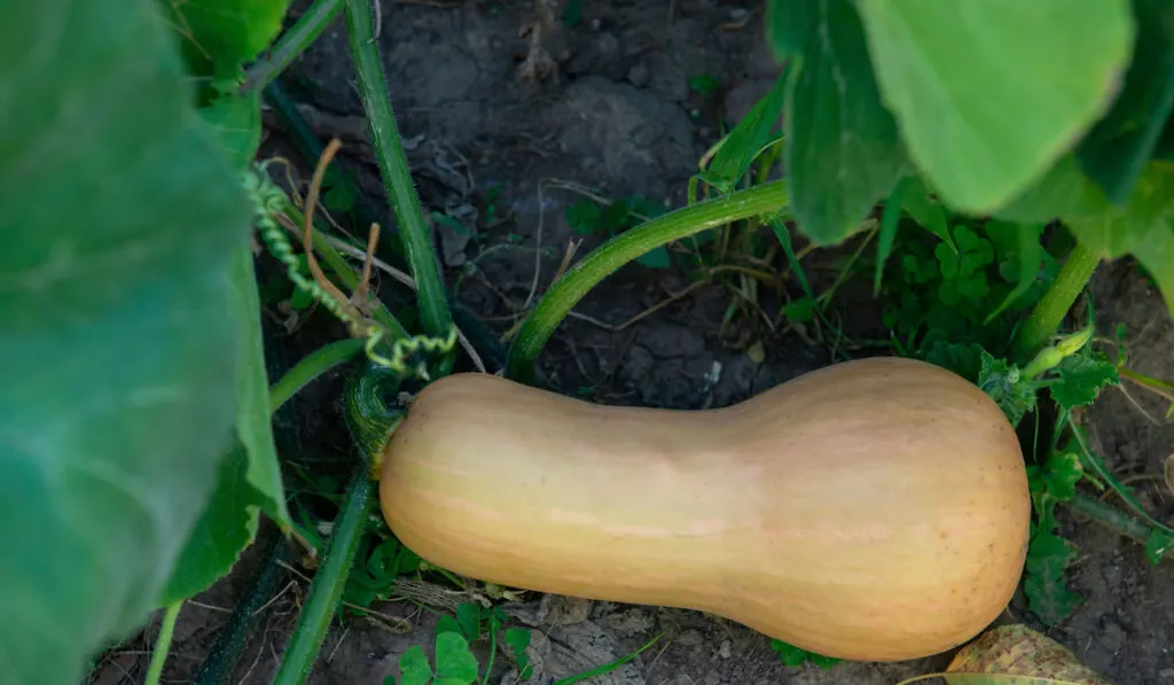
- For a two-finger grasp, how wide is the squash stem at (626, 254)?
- 1.1 centimeters.
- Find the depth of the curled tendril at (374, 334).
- 59.3 centimeters.
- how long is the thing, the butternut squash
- 24.7 centimeters.
